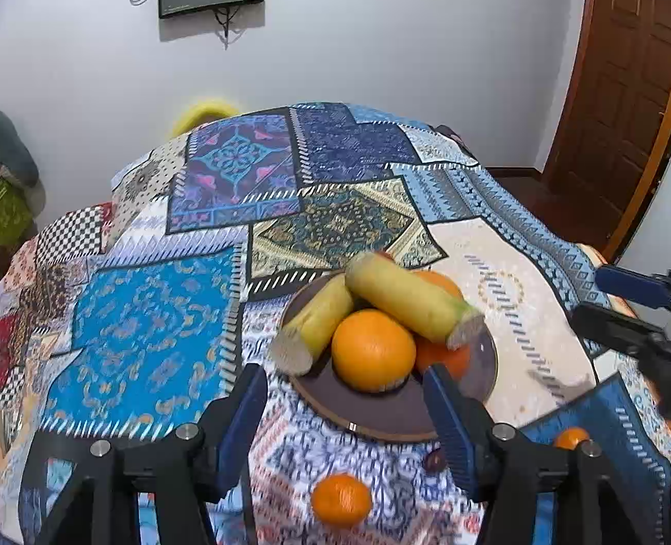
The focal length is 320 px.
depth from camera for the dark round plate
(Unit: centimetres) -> 21.7 cm.
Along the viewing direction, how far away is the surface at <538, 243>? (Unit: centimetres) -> 36.1 cm.
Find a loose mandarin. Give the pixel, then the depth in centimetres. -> <340, 499>, 14.4 cm
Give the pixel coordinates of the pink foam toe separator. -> This photo doesn't show any pink foam toe separator.
